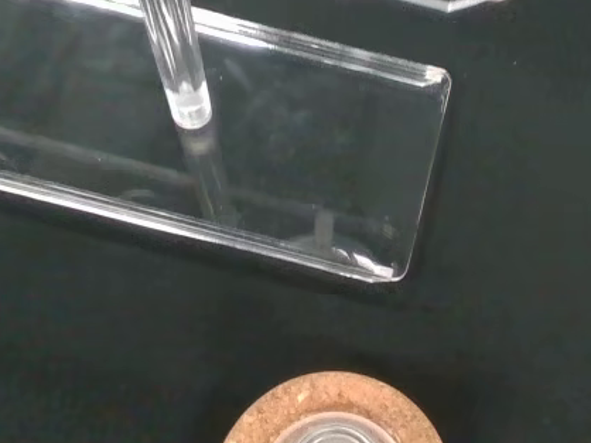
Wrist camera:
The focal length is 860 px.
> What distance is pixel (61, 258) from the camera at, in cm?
It's 33.7 cm away.
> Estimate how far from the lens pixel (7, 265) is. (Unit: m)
It's 0.336 m away.
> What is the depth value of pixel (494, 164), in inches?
About 13.8 in.
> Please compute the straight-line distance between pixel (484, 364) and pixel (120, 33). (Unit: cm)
Just about 20.2 cm.
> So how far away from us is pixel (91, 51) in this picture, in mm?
Roughly 367 mm.
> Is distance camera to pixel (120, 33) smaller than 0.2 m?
nope
